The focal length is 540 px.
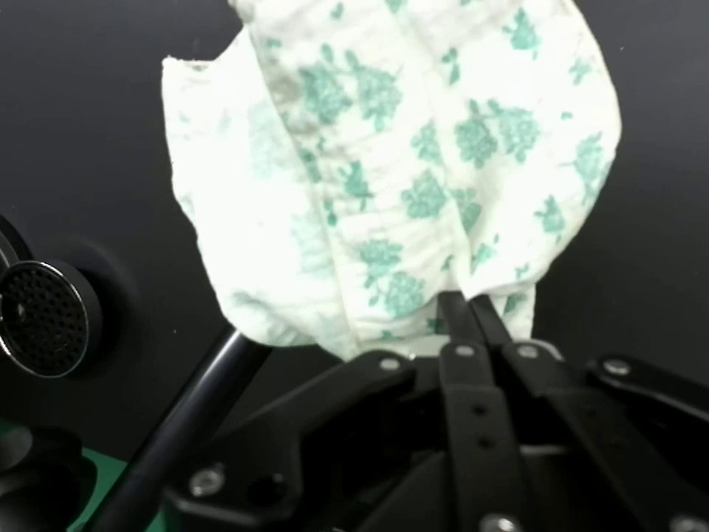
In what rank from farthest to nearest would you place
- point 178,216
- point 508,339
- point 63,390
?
point 63,390
point 178,216
point 508,339

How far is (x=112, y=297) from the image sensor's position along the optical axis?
42.8 centimetres

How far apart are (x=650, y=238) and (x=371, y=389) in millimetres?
268

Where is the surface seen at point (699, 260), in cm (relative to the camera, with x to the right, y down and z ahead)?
(19.9, -0.3, 30.8)

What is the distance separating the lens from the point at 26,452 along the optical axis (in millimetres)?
227

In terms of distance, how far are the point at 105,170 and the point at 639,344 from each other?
38.7 centimetres

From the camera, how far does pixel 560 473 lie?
0.295 ft

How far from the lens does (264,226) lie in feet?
0.492

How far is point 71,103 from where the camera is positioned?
1.334 ft

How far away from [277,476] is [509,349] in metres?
0.065

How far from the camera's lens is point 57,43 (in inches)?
15.76

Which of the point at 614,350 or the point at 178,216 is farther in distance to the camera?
the point at 178,216

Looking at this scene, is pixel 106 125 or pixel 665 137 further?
pixel 106 125

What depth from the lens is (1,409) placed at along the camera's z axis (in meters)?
0.482

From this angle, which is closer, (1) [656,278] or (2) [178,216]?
(1) [656,278]

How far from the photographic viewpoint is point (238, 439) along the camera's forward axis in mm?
95

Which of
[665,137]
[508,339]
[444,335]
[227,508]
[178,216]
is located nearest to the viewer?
[227,508]

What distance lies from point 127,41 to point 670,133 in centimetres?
35.6

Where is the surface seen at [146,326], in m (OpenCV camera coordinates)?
(-0.161, 0.047, 0.424)

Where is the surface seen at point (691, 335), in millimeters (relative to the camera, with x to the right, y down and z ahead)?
(200, 41, 316)

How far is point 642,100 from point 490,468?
29.0 centimetres

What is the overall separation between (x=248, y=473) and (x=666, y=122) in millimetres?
308

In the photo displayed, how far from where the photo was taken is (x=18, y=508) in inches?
8.71
